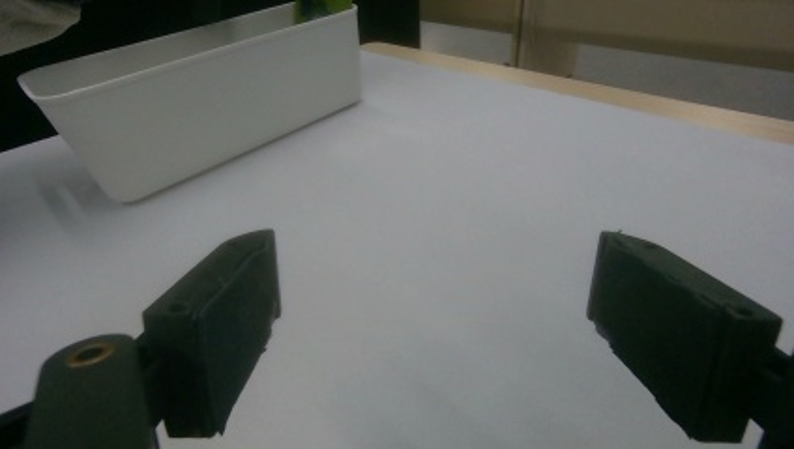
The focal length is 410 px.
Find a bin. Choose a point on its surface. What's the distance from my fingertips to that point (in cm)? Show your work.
Where the fingertips would meet: at (428, 247), depth: about 11.2 cm
Bin: at (205, 85), depth: about 32.5 cm
Forward = object depth - fingertip depth = 32.5 - 11.2 = 21.3 cm
Right of the fingertips: about -16.2 cm
Down from the fingertips: about -11.8 cm
Straight-line distance = sqrt(forward^2 + right^2 + down^2) = sqrt(21.3^2 + (-16.2)^2 + (-11.8)^2) = 29.2 cm
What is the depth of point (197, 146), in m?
0.34
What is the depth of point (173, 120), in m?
0.32
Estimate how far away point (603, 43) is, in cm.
158.1
